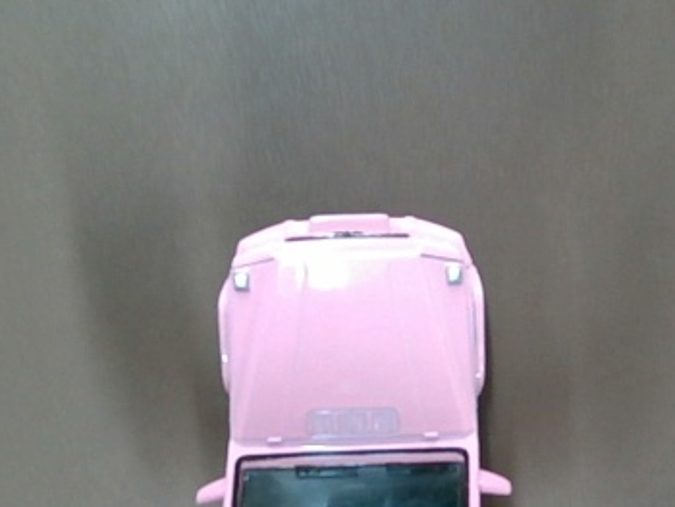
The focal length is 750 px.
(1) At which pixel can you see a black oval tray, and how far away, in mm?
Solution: I can't spot any black oval tray.
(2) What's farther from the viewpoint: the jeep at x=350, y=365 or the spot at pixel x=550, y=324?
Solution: The spot at pixel x=550, y=324.
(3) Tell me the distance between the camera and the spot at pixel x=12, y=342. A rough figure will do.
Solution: 166 millimeters.
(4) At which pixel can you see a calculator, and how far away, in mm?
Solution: I don't see any calculator in this image.
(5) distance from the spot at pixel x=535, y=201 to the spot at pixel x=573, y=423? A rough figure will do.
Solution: 50 millimeters.
